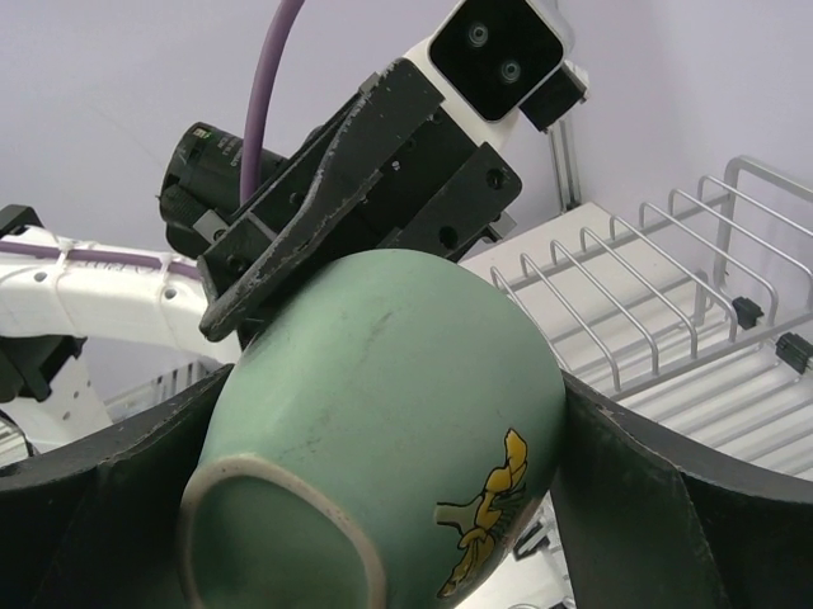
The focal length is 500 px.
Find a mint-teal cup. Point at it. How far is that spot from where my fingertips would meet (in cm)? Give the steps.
Where the fingertips would meet: at (393, 376), depth ≈ 14.9 cm
Mint-teal cup: at (376, 468), depth ≈ 8.4 cm
Ahead = object depth - fingertip depth = 8.4 - 14.9 = -6.5 cm
Right of the fingertips ≈ -0.1 cm
Down from the fingertips ≈ 0.7 cm
Straight-line distance = sqrt(ahead^2 + right^2 + down^2) = sqrt((-6.5)^2 + (-0.1)^2 + 0.7^2) = 6.5 cm
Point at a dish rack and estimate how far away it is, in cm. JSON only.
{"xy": [701, 303], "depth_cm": 57.9}
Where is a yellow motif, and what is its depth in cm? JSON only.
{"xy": [480, 520], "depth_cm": 9.2}
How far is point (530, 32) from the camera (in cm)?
17.3
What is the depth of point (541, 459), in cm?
10.4
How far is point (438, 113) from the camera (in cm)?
16.9
